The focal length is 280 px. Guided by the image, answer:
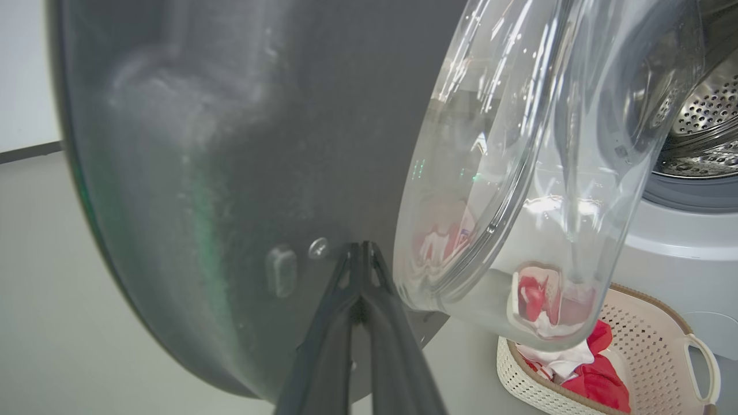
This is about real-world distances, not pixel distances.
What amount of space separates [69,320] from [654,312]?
1.17 m

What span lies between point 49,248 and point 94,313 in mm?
348

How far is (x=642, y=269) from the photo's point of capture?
0.45 metres

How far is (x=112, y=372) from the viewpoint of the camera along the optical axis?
536mm

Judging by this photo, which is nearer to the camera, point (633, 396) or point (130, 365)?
point (633, 396)

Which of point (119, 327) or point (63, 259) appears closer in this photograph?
point (119, 327)

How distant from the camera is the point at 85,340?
58.4cm

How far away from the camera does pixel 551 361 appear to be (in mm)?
429

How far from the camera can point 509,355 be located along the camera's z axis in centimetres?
41.3

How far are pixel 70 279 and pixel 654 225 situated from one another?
1.24 m

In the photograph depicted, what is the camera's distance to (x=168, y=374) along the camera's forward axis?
530 mm

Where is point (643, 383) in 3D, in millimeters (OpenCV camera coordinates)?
(457, 302, 444)

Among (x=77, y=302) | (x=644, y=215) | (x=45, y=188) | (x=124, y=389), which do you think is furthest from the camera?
(x=45, y=188)

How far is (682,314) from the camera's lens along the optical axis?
46.9cm

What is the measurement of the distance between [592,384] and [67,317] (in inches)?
40.71

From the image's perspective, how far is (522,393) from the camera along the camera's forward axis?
1.397 ft

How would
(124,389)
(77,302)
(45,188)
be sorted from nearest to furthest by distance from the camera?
(124,389), (77,302), (45,188)

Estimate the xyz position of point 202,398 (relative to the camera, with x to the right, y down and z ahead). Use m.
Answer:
(-0.291, 0.353, 0.497)

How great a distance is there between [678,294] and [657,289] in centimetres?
3.1

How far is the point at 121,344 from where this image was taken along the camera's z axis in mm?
577

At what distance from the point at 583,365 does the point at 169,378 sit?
70.5 cm

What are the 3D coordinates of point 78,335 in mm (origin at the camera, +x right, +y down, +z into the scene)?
(-624, 294, 592)

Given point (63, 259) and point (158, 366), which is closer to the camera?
point (158, 366)
